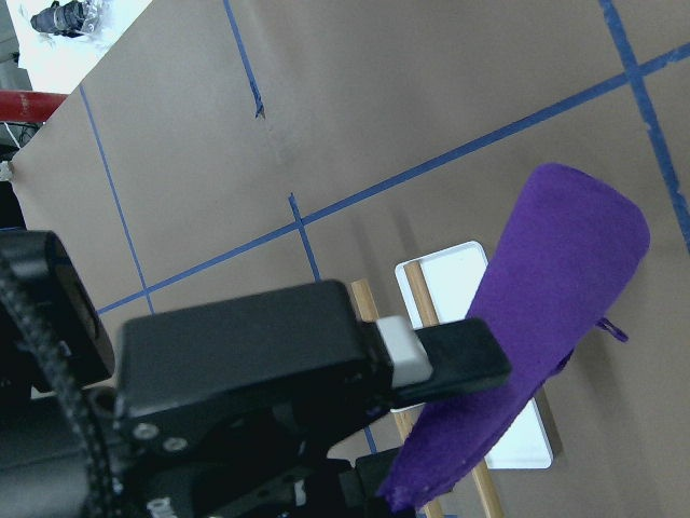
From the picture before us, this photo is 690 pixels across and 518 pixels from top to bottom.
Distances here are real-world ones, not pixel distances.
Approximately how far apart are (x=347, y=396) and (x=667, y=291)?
0.392 m

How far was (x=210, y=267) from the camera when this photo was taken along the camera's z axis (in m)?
0.788

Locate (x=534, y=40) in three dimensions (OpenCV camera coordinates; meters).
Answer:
(0.171, -0.197, 0.453)

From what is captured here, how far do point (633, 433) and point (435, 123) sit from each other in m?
0.355

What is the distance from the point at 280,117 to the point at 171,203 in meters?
0.280

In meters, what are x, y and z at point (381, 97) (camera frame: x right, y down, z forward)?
(0.039, -0.178, 0.555)

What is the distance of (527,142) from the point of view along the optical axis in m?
0.472

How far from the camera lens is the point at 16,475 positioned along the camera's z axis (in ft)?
0.427

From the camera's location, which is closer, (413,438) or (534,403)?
(413,438)

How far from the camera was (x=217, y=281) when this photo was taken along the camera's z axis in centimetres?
78.5

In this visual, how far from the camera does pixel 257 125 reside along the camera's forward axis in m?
0.674

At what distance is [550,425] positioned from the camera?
507mm

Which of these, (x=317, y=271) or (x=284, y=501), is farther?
(x=317, y=271)

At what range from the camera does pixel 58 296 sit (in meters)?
0.186

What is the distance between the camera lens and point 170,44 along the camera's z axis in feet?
2.460

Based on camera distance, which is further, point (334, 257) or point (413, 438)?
point (334, 257)

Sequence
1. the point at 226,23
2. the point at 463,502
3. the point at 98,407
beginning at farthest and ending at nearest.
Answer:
the point at 226,23
the point at 463,502
the point at 98,407

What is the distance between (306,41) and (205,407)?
562mm

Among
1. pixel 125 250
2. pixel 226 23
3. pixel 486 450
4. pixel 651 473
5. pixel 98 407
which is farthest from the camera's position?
pixel 125 250

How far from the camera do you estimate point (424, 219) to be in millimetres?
551

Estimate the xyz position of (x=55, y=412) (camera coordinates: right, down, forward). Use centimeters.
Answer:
(-8.3, 4.5, 14.3)

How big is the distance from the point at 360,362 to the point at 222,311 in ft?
0.135

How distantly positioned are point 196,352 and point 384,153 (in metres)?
0.466
